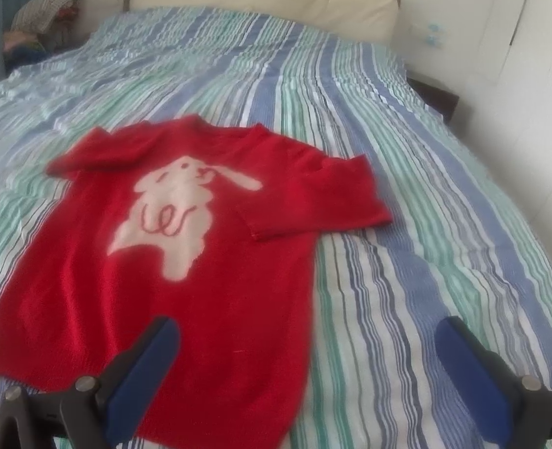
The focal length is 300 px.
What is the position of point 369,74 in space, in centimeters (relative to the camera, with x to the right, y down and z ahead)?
(38.4, -64.2, 111.7)

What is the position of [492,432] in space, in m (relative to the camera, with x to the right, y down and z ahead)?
(0.056, 0.056, 0.050)

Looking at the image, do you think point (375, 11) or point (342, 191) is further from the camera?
point (375, 11)

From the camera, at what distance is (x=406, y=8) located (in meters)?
1.376

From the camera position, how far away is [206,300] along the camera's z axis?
278 mm

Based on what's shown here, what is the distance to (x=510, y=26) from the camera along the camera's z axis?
1.053 metres

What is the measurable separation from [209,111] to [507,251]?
0.631 meters

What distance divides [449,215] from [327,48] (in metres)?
1.191

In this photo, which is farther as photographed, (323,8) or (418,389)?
(323,8)

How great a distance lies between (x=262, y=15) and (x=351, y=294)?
5.200ft

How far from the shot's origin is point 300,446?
18.9 centimetres

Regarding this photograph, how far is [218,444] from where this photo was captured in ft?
0.589

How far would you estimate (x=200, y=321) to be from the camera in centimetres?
25.9

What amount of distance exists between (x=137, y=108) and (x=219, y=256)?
1.556 ft

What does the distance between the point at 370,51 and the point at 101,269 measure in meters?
1.536

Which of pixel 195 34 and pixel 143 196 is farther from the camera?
pixel 195 34

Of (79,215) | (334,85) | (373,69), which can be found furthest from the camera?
(373,69)

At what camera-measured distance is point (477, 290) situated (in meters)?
0.325

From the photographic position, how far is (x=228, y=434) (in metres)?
0.187

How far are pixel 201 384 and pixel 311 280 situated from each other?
0.504 feet

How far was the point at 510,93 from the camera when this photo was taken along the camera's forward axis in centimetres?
114.5

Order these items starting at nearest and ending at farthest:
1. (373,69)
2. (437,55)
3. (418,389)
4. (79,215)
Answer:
(418,389) < (79,215) < (373,69) < (437,55)

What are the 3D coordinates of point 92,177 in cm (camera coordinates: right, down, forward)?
(-27.5, -7.1, 38.4)
